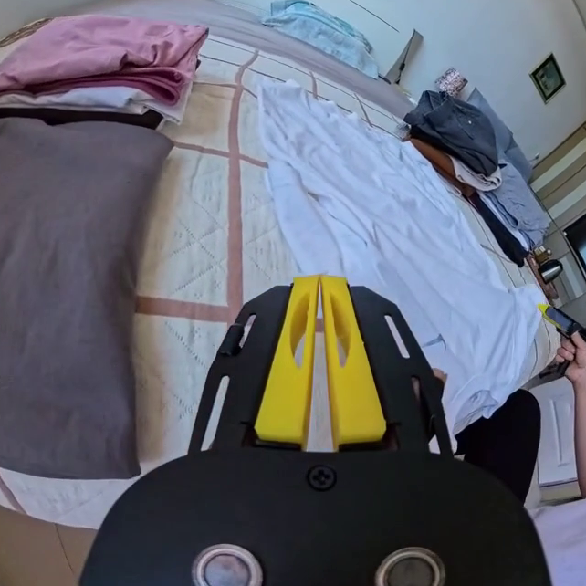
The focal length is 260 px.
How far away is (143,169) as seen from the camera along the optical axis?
0.562 feet

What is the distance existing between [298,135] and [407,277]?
27.6 cm

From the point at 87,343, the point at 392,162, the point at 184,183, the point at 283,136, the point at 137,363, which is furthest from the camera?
the point at 392,162

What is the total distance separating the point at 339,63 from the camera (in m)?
1.028

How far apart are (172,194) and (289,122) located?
27.1cm

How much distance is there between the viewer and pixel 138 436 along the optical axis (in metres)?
0.127

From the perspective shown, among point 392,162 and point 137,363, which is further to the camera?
point 392,162

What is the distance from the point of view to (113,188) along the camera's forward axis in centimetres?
15.1

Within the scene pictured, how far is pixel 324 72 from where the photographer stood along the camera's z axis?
28.81 inches

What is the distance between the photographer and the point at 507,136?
6.146ft

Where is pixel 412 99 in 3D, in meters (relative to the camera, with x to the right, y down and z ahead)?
(1.018, -1.689, 1.681)

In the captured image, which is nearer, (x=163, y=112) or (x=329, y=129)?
(x=163, y=112)

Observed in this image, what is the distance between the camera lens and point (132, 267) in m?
0.149

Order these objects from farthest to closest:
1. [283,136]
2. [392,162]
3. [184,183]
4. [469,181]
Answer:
1. [469,181]
2. [392,162]
3. [283,136]
4. [184,183]

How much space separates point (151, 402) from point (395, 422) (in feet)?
0.472

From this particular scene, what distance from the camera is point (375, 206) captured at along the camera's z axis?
356 mm

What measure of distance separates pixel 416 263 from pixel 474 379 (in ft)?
0.610

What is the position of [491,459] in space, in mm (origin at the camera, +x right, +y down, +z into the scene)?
(433, 381, 390)

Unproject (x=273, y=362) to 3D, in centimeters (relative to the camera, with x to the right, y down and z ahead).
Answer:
(-0.6, 2.2, 8.1)

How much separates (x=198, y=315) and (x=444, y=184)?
785 millimetres

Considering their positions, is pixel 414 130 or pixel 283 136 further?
pixel 414 130

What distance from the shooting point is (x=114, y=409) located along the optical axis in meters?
0.113

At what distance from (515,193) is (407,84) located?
1861mm
